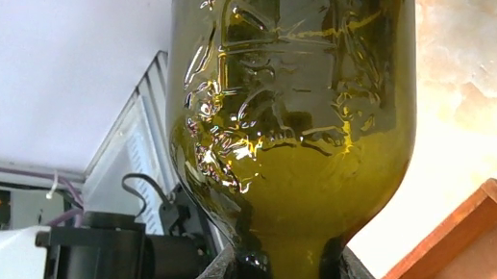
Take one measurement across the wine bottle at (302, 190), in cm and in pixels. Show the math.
True size: about 5.5 cm
Edge pixels: (186, 190), (395, 190)
Size in the image = 395 - 186 = 209 px
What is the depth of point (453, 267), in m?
0.255
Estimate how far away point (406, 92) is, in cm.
10.8
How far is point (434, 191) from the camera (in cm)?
27.5
